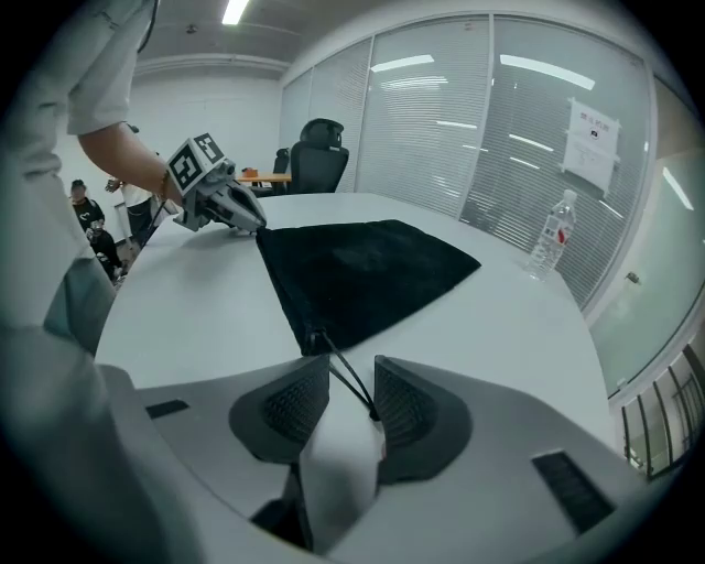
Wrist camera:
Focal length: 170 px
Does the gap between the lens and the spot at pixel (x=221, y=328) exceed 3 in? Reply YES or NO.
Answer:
YES
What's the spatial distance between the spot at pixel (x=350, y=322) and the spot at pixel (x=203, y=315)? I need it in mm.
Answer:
149 mm
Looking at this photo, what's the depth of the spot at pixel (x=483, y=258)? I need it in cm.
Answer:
33.1 cm
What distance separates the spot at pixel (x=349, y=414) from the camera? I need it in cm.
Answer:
9.1 cm
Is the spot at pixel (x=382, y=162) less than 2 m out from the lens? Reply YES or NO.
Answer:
YES
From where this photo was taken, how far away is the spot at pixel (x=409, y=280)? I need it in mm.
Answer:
211 mm
